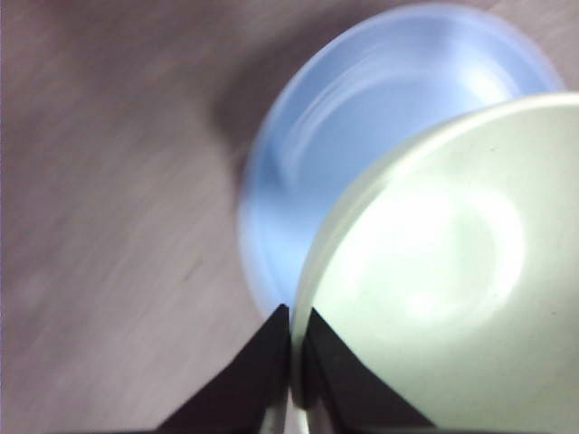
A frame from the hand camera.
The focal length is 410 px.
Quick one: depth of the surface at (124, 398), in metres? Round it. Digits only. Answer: 0.23
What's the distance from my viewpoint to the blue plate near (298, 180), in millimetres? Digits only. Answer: 228
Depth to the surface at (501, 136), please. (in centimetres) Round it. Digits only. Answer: 13
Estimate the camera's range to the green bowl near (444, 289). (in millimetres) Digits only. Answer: 157
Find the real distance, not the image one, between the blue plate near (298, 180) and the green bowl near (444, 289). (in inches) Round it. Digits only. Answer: 4
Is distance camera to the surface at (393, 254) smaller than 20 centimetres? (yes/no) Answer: yes
